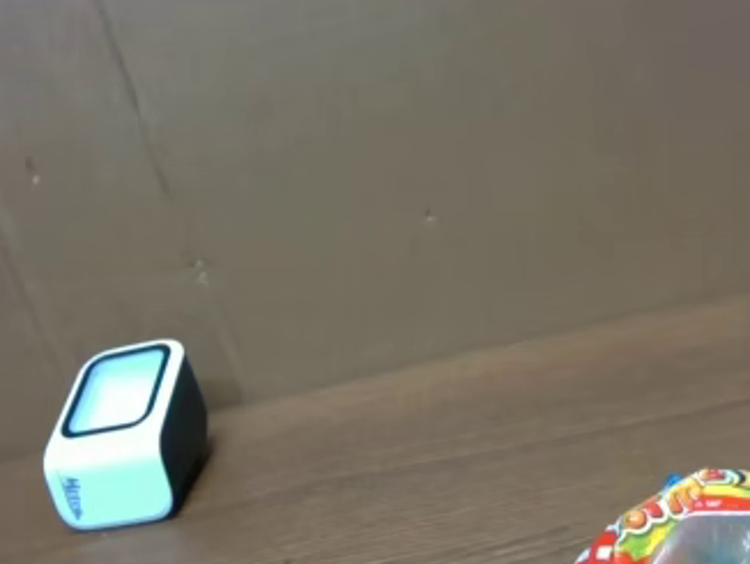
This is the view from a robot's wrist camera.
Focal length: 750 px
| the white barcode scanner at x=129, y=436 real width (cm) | 11 |
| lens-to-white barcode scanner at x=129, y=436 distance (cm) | 50 |
